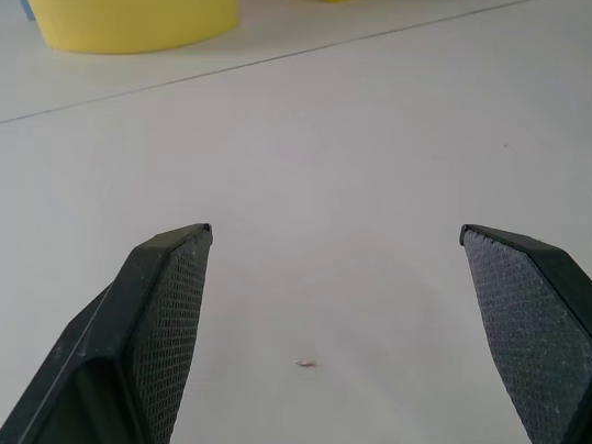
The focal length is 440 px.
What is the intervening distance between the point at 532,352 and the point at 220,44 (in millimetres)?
278

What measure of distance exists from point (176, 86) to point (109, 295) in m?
0.216

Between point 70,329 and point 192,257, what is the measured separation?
2.9cm

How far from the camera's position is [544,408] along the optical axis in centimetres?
7.0

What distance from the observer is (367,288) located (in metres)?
0.152

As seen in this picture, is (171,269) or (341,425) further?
(341,425)

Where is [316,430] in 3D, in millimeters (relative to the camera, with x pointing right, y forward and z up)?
(6, 121, -58)

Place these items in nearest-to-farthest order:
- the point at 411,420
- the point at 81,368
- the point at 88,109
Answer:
1. the point at 81,368
2. the point at 411,420
3. the point at 88,109

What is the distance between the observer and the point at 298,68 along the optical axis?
266 mm

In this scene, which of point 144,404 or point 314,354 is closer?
point 144,404

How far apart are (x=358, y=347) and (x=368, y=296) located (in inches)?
0.76

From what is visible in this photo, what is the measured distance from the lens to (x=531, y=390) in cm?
7.4

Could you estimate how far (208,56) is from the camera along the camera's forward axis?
0.924ft

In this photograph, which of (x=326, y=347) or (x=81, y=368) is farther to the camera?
(x=326, y=347)

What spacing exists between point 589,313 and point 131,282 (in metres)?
0.070

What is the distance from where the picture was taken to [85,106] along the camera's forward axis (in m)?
0.245

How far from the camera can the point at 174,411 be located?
7.6cm

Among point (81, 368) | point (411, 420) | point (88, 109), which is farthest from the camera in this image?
point (88, 109)

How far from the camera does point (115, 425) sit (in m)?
0.063

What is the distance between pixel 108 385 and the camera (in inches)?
2.36

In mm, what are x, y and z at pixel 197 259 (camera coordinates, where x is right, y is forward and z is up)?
(-21, 93, -8)

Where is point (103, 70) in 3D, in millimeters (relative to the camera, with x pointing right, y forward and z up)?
(-123, 274, 97)
